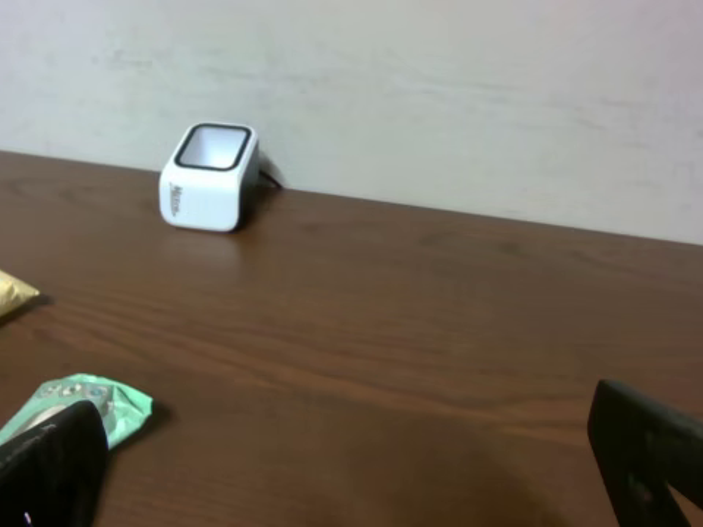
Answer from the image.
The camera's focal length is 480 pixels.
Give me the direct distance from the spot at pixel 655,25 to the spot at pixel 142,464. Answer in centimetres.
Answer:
Around 58.6 cm, point to point.
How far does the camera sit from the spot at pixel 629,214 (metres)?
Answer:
About 0.569 m from the camera.
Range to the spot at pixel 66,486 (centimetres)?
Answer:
Maybe 7.4 cm.
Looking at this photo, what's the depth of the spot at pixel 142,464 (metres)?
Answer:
0.268 m, roughly.
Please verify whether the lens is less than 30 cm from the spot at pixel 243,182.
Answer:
Nope
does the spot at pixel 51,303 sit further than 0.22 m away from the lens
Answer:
Yep
